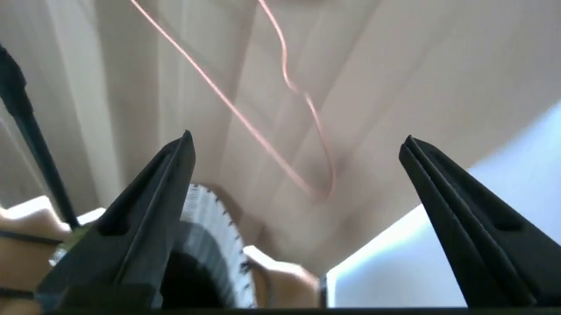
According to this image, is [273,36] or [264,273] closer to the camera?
[273,36]

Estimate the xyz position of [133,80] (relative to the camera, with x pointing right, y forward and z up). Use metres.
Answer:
(-0.297, 0.580, 0.157)

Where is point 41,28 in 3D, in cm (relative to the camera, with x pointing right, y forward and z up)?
(-42.6, 50.8, 23.2)

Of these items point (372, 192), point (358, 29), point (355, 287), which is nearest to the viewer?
point (358, 29)

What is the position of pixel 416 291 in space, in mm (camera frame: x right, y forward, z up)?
(339, 704, -332)

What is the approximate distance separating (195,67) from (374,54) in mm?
328

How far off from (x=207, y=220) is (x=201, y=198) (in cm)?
7.5

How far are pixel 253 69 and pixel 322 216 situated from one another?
0.50m

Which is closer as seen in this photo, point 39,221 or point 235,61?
point 235,61

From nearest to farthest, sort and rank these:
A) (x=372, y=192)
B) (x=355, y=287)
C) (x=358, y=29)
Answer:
(x=358, y=29), (x=372, y=192), (x=355, y=287)

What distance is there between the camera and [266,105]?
60.9 cm

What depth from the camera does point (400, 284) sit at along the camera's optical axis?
755 mm

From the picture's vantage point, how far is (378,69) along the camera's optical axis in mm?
506

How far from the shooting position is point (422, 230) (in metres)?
0.73

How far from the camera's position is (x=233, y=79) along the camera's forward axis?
0.56m

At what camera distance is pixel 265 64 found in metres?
0.53

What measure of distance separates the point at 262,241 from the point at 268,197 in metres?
0.27

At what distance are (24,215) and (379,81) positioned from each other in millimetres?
1152

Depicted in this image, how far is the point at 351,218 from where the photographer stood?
2.723 ft

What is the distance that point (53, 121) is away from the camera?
709 millimetres

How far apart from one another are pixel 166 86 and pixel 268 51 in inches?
9.06

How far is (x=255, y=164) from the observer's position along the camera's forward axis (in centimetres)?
76.1
